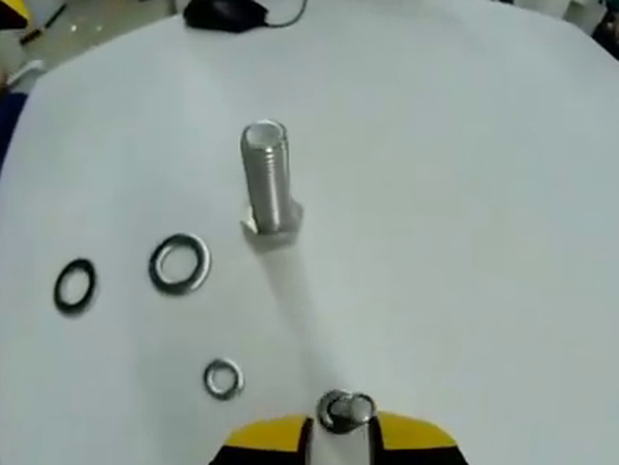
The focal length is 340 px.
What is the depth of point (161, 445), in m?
0.127
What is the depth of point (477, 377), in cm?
15.0
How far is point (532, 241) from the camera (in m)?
0.189
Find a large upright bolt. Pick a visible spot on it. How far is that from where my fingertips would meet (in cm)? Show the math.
Where the fingertips would meet: pixel (335, 420), depth ~ 12.5 cm
Large upright bolt: pixel (269, 184), depth ~ 13.8 cm
Forward = object depth - fingertip depth = 13.8 - 12.5 = 1.3 cm
Right of the fingertips ~ -2.8 cm
Down from the fingertips ~ -9.7 cm
Distance = sqrt(forward**2 + right**2 + down**2) = sqrt(1.3**2 + (-2.8)**2 + (-9.7)**2) = 10.2 cm
